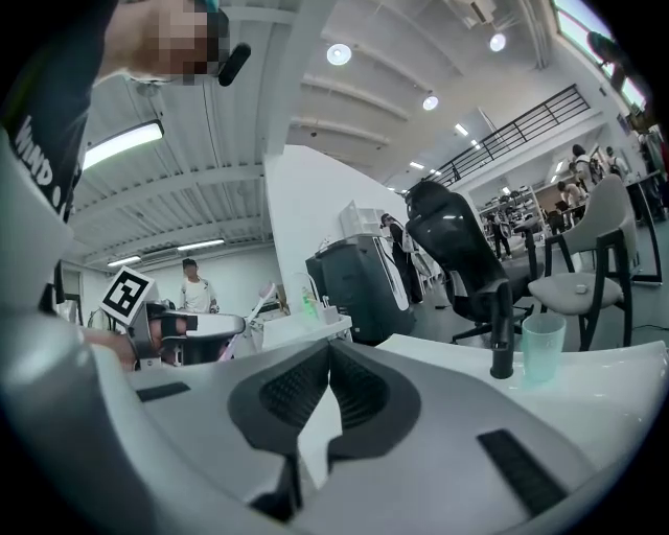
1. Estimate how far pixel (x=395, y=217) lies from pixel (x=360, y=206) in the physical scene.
About 1.00 m.
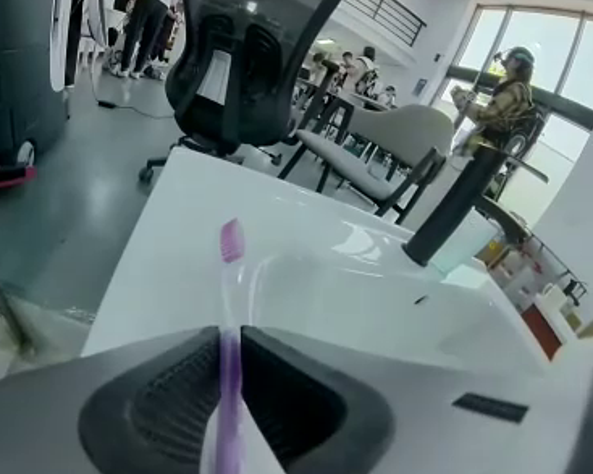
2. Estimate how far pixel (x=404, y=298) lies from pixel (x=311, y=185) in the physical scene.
About 1.48 m.
